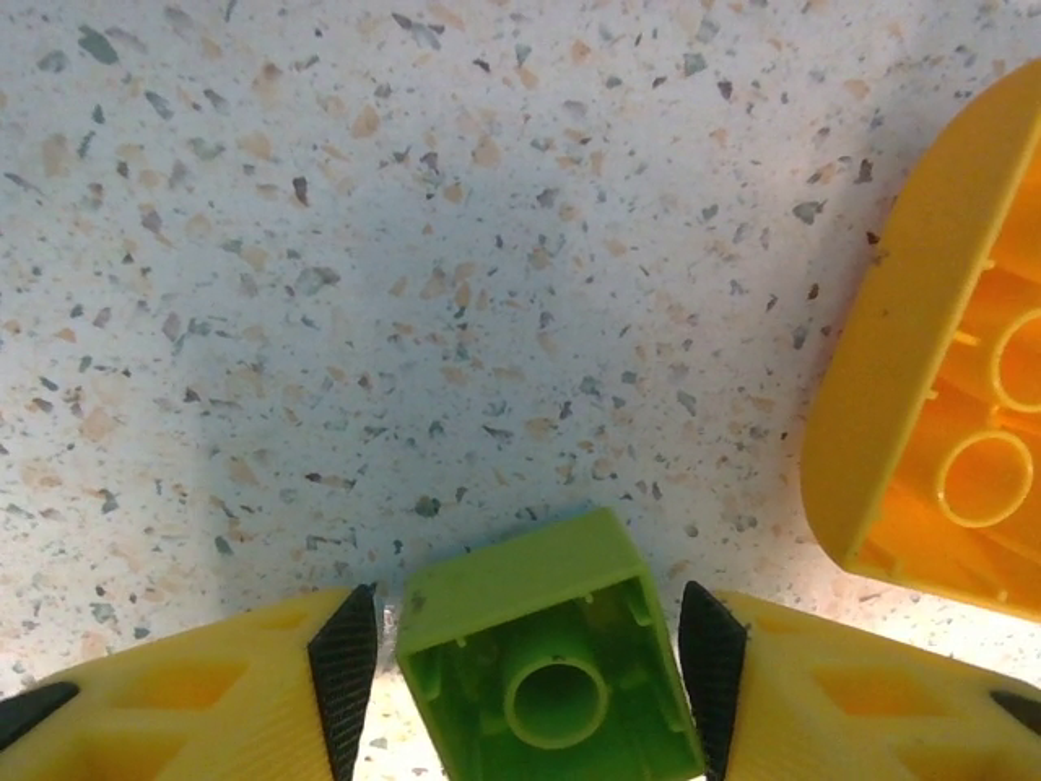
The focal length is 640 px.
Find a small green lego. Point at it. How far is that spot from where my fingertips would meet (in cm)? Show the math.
Where the fingertips would meet: pixel (528, 622), depth ≈ 9.3 cm
Small green lego: pixel (537, 659), depth ≈ 7.7 cm
Forward = object depth - fingertip depth = 7.7 - 9.3 = -1.6 cm
Right of the fingertips ≈ 0.1 cm
Down from the fingertips ≈ -0.1 cm
Distance = √(forward² + right² + down²) = √((-1.6)² + 0.1² + (-0.1)²) = 1.6 cm
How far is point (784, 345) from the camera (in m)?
0.10
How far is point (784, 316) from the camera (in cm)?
9.4
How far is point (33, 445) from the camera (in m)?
0.09
